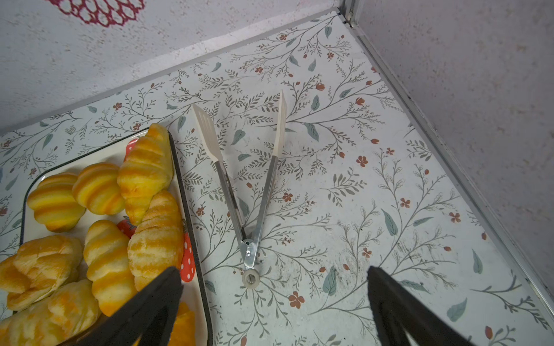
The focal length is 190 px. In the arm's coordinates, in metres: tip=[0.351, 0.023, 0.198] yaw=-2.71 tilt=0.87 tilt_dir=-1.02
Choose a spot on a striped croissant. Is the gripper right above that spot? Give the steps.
Striped croissant: pixel (58, 212)
Where the gripper would land: (292, 263)
Gap right in the image ~ -0.352 m
Gap up in the image ~ 0.067 m
Image right, in the arm's axes = (cos(yaw), sin(yaw)) = (cos(-2.71), sin(-2.71)) = (-0.908, -0.418)
Image up, in the arm's axes = (-sin(yaw), cos(yaw)) = (0.418, -0.908)
Move = gap right * image right + gap up * image up = -0.352 * (-0.908, -0.418) + 0.067 * (0.418, -0.908) = (0.348, 0.086) m
New position = tip + move = (0.351, 0.023) + (0.348, 0.086) = (0.699, 0.109) m
Length of the move = sqrt(0.348**2 + 0.086**2) = 0.358 m
Lined up (within 0.02 m)? 0.358 >= 0.02, so no
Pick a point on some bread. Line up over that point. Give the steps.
Bread: pixel (145, 177)
Where the gripper would land: (292, 263)
Gap right in the image ~ -0.205 m
Gap up in the image ~ 0.108 m
Image right, in the arm's axes = (cos(yaw), sin(yaw)) = (cos(-2.71), sin(-2.71)) = (-0.908, -0.418)
Image up, in the arm's axes = (-sin(yaw), cos(yaw)) = (0.418, -0.908)
Move = gap right * image right + gap up * image up = -0.205 * (-0.908, -0.418) + 0.108 * (0.418, -0.908) = (0.231, -0.012) m
New position = tip + move = (0.351, 0.023) + (0.231, -0.012) = (0.582, 0.011) m
Length of the move = sqrt(0.231**2 + (-0.012)**2) = 0.231 m
Lined up before the move (within 0.02 m)? 0.231 >= 0.02, so no
